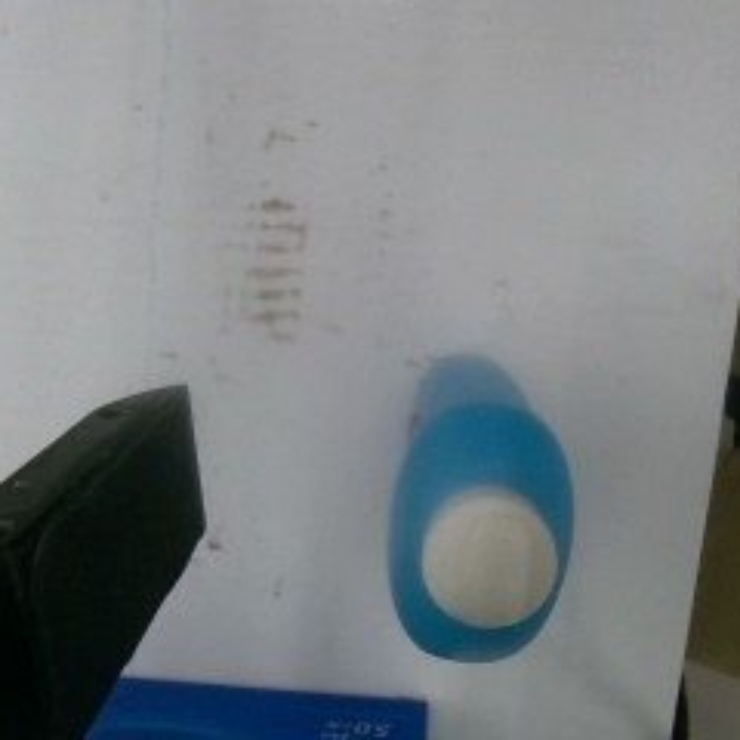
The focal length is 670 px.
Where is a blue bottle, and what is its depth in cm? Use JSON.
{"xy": [482, 516], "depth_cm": 15.7}
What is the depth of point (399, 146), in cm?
33.3
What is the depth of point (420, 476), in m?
0.182
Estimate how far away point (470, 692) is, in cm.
36.2
